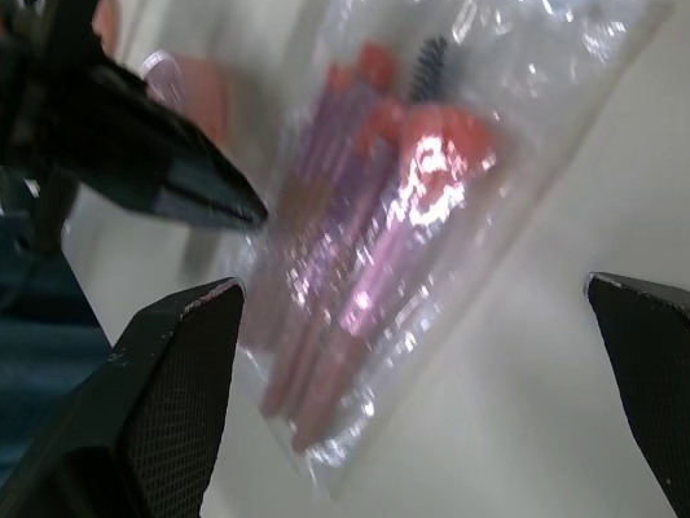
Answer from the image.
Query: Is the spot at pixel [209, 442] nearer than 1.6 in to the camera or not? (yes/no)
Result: no
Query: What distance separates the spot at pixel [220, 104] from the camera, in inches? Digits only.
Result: 7.6
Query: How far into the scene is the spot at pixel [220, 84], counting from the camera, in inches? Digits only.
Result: 7.7
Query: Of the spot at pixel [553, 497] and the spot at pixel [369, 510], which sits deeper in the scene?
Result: spot at pixel [369, 510]
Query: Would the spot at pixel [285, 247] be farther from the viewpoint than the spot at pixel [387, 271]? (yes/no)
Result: yes
